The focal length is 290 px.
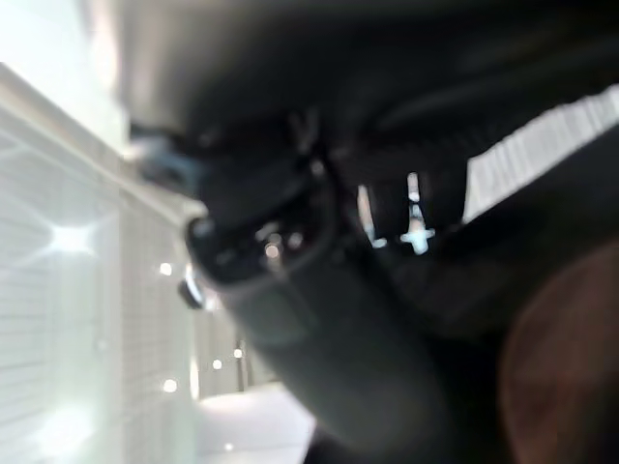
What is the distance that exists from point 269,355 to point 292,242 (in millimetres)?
28

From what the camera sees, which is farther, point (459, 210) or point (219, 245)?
point (459, 210)

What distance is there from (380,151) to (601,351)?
76 millimetres

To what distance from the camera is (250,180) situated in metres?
0.06

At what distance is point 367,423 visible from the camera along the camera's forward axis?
0.07m

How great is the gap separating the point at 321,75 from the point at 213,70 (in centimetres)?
2.0

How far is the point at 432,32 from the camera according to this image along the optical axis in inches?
1.88

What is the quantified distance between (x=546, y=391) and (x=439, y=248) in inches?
1.78

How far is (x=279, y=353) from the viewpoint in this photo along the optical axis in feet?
0.22

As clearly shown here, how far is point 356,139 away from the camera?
0.213 feet

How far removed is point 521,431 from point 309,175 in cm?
8.0

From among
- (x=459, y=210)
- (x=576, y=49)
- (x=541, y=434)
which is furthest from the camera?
(x=459, y=210)

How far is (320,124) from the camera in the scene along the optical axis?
63 mm

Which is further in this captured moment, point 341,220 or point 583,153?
point 583,153

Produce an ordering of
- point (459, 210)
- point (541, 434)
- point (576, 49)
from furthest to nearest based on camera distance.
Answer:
point (459, 210) > point (541, 434) > point (576, 49)

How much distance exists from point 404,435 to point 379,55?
0.273 feet

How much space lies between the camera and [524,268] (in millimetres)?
82

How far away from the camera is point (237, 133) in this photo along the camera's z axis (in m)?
0.06

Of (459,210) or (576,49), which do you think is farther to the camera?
(459,210)

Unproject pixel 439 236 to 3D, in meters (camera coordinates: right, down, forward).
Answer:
(0.045, -0.002, 0.101)

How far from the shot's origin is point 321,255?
2.44 inches

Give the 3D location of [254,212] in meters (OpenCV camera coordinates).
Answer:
(-0.012, -0.007, 0.066)

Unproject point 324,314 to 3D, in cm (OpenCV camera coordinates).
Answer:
(0.3, 1.6, 6.4)
